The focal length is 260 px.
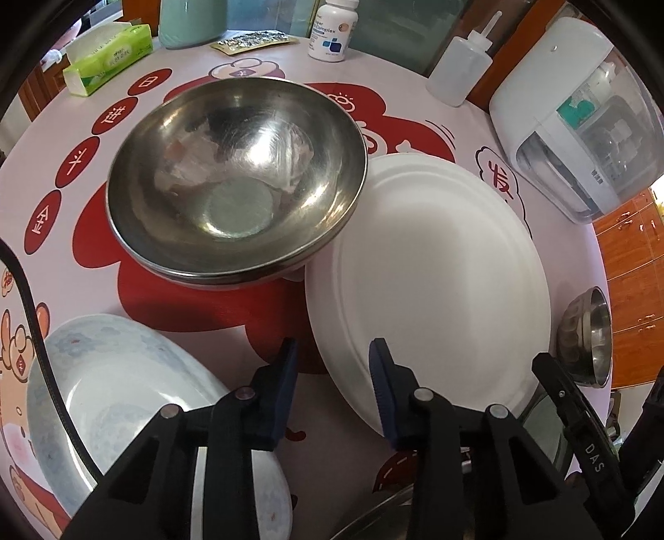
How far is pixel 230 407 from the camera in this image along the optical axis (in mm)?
69

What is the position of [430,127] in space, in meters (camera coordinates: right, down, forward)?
(0.113, -0.175, 0.234)

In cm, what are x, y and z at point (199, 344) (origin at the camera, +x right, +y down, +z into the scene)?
(-7.2, 3.4, 12.5)

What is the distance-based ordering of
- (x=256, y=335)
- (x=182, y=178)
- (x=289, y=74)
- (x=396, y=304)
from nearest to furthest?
(x=182, y=178), (x=256, y=335), (x=396, y=304), (x=289, y=74)

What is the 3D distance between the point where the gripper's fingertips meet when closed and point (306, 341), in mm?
17

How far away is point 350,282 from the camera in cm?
14.9

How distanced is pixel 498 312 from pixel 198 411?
216 millimetres

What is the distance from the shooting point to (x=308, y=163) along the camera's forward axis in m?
0.11

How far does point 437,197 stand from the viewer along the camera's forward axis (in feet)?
0.62

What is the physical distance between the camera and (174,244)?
3.61 inches

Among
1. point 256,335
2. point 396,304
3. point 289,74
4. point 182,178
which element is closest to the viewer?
point 182,178

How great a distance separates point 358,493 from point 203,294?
154 mm

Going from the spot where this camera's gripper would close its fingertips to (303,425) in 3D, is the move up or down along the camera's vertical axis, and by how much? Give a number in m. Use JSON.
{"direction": "down", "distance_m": 0.045}

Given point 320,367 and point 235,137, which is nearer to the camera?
point 235,137

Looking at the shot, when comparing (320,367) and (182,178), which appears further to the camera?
(320,367)

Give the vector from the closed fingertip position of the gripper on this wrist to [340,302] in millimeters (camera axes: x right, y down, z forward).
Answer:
(6, -24, 7)

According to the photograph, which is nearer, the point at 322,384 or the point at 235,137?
the point at 235,137

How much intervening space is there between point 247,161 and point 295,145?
0.03m

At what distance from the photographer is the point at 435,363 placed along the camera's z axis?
152mm

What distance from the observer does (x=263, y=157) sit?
0.12 m

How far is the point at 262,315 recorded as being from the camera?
0.14m

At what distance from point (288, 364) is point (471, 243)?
177mm

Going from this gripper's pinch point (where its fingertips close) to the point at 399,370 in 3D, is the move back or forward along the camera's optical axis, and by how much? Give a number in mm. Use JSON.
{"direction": "back", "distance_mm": 38}

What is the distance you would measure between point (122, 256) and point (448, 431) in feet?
0.63

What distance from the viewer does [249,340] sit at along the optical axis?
0.434 ft

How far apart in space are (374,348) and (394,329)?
0.05m

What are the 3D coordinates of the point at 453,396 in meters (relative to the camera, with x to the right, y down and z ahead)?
(0.083, 0.078, 0.145)
